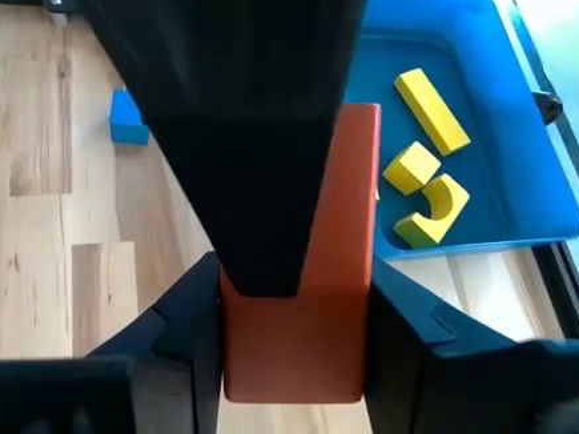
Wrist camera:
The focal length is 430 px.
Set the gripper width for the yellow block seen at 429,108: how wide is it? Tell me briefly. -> The yellow block seen at 429,108: about 3.2 cm.
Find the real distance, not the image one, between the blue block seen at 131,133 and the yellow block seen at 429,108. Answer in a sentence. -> It comes to 28.1 cm.
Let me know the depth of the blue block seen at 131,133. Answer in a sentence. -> That's 33.8 cm.
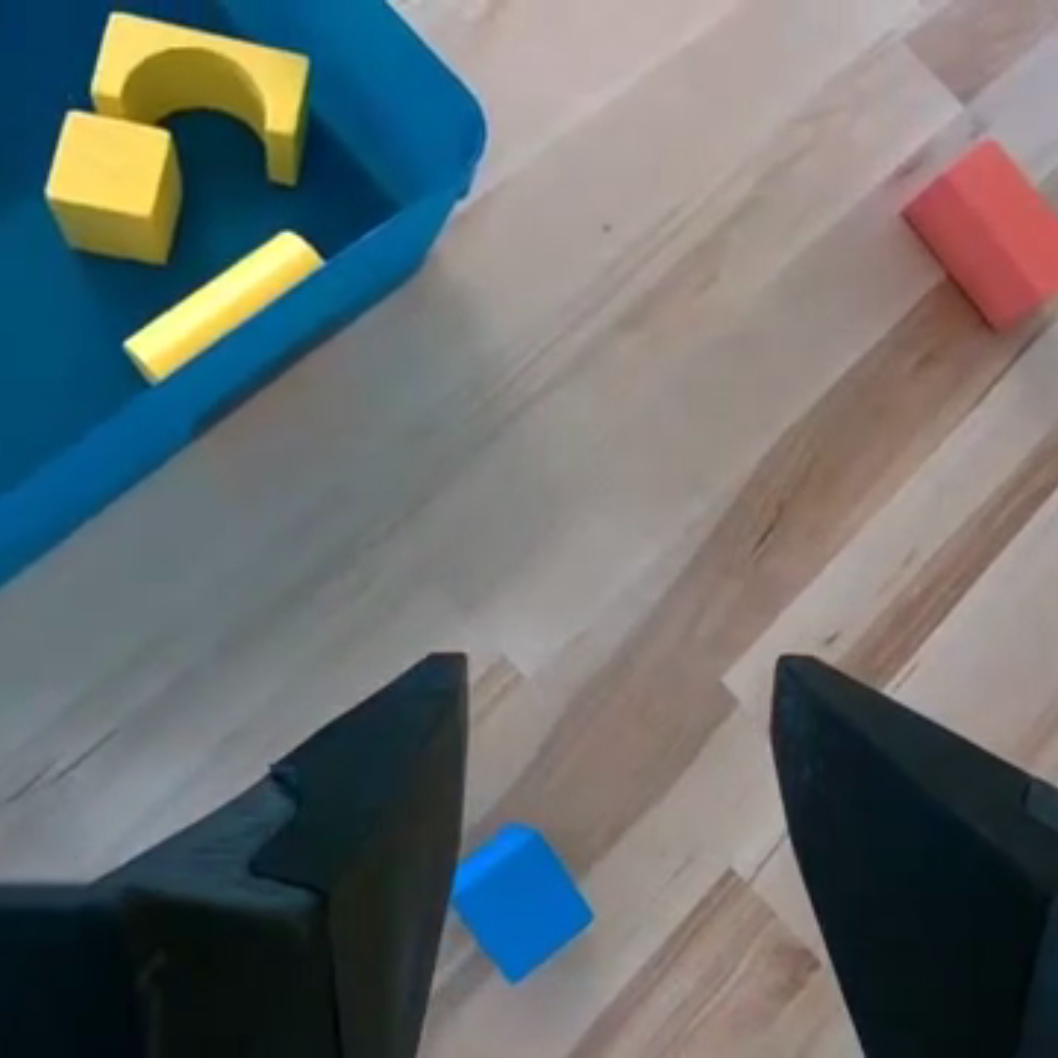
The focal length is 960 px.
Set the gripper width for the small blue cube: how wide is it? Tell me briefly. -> The small blue cube: about 3.0 cm.
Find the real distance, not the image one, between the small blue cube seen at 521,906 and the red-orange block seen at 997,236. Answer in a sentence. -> It comes to 28.6 cm.
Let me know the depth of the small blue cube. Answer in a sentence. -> That's 26.3 cm.
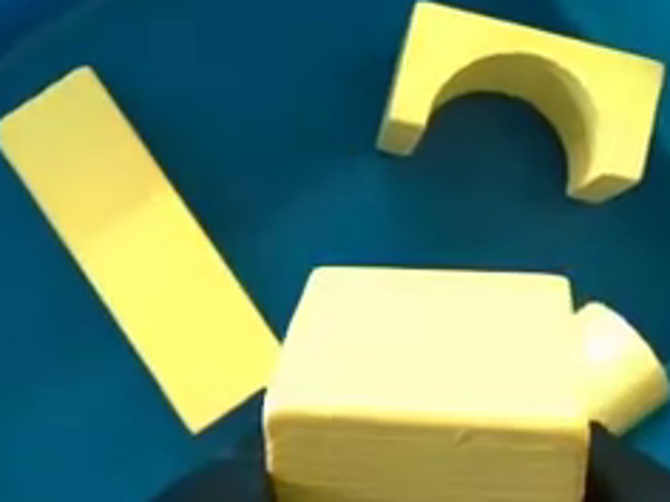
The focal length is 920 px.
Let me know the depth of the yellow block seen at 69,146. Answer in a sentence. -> That's 22.3 cm.
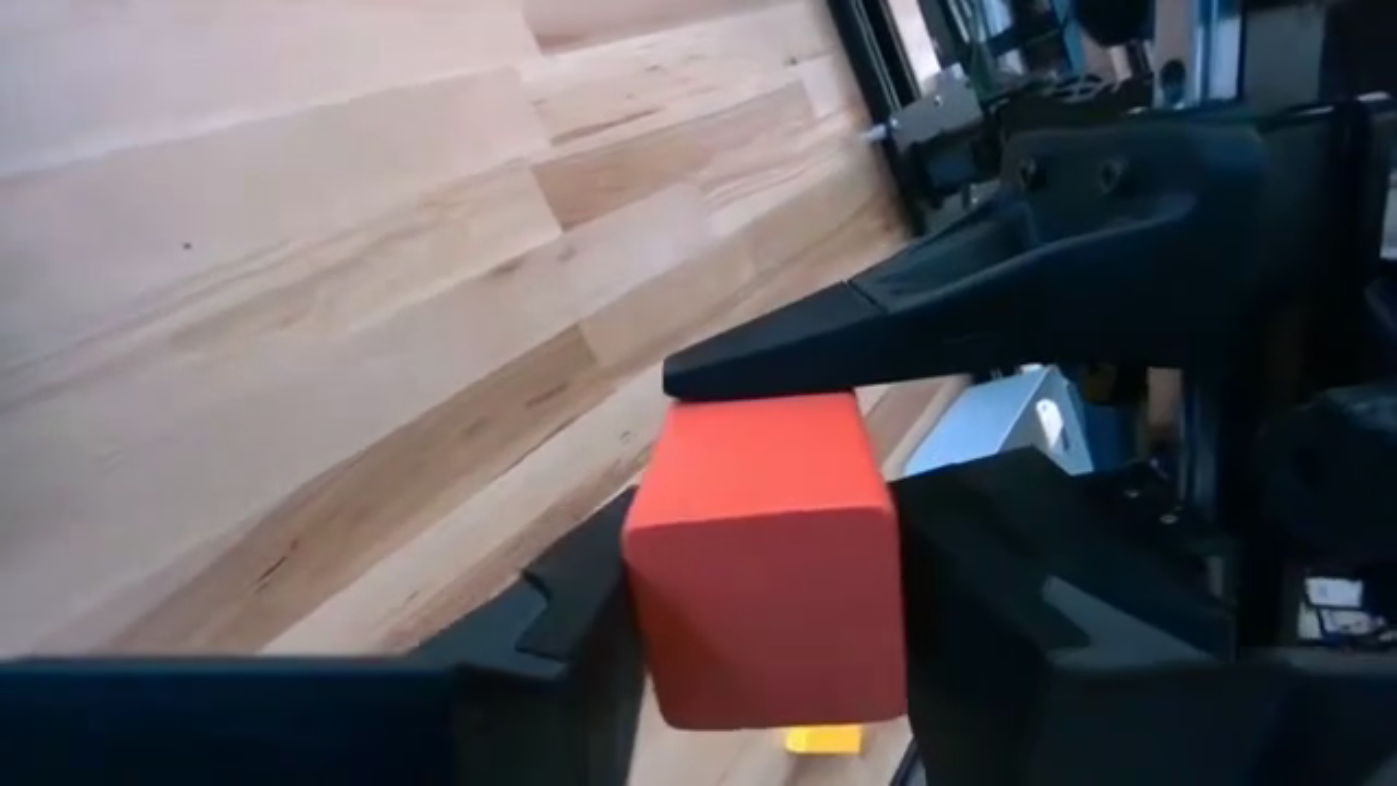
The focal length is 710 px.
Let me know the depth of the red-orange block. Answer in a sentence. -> That's 7.5 cm.
